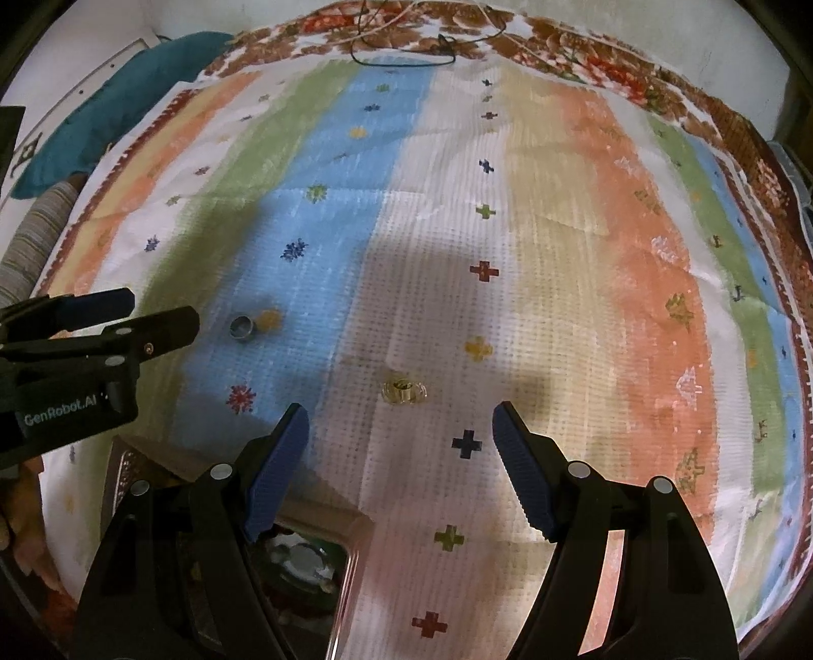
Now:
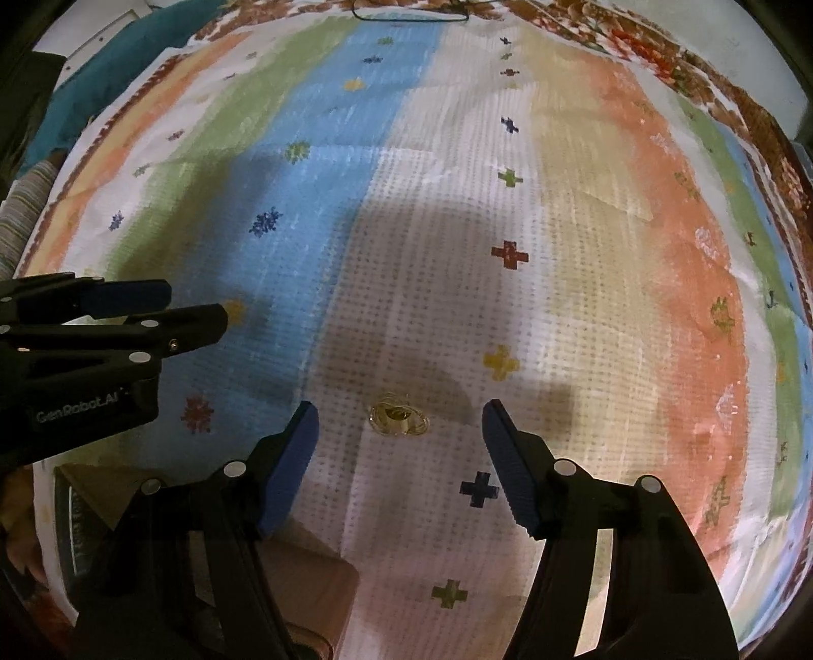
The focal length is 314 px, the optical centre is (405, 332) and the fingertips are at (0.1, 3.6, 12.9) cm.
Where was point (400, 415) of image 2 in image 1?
[404, 386]
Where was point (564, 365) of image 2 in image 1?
[527, 350]
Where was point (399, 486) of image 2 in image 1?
[404, 443]
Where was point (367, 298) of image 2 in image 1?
[377, 306]
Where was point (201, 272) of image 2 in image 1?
[240, 288]
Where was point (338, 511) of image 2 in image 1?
[358, 467]
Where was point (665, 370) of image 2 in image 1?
[622, 355]
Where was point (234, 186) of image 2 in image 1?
[264, 220]
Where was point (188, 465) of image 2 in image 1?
[225, 442]
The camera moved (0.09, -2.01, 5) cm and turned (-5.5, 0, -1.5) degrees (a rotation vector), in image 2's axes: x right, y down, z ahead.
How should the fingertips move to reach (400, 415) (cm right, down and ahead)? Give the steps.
Match in image 1: (404, 386)
Lens distortion: small
With the camera's turn undone = (404, 386) rotated by (5.5, 0, 1.5) degrees = (403, 355)
Parallax in y = 355 - 415 = -60 px
Pixels from centre = 355 - 332 = 23 px
Depth = (focal length · move down - pixels from centre · move ahead) / parallax = (314 · (-2.01) - 23 · 5) / (-60) = (-631.14 - 115) / (-60) = -746.14 / (-60) = 12.4 cm
Right of the camera = (x - centre x) · depth / focal length = (400 - 405) · 12.4 / 314 = -0.2 cm
Down from the camera = (y - centre y) · depth / focal length = (415 - 332) · 12.4 / 314 = 3.3 cm
Offset = (right, down, depth) - fingertips = (-0.2, 3.3, 12.4) - (0.1, 3.6, 12.9) = (-0.3, -0.3, -0.5) cm
Between the fingers? yes
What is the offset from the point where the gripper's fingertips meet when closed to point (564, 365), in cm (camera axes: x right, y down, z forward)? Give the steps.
Match in image 1: (527, 350)
Lens distortion: small
With the camera's turn undone = (527, 350) rotated by (5.5, 0, 1.5) degrees = (527, 323)
Parallax in y = 323 - 365 = -42 px
Pixels from centre = 323 - 332 = -9 px
Depth = (focal length · move down - pixels from centre · move ahead) / parallax = (314 · (-2.01) - (-9) · 5) / (-42) = (-631.14 - (-45)) / (-42) = -586.14 / (-42) = 14.0 cm
Right of the camera ≈ 7.8 cm
Down from the camera ≈ 1.7 cm
Offset = (right, down, depth) - fingertips = (7.8, 1.7, 14.0) - (0.1, 3.6, 12.9) = (7.7, -1.9, 1.1) cm
Between the fingers? no
